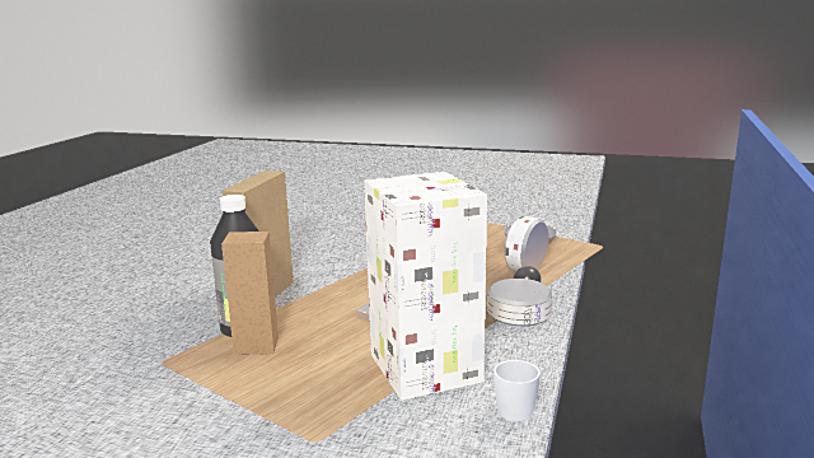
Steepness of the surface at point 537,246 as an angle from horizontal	90 deg
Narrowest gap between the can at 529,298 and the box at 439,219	8 cm
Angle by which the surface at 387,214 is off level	90 deg
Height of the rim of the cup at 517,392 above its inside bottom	4 cm
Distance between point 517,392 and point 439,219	19 cm
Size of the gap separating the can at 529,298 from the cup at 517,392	17 cm
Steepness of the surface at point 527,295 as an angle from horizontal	1 deg
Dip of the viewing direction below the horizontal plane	19 deg
